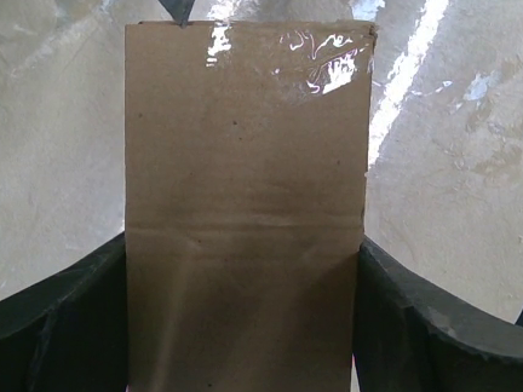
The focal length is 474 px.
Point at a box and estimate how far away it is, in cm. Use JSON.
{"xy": [245, 181], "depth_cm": 11.9}
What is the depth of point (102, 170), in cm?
22.9
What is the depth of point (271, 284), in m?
0.123
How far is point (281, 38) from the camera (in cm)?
11.5
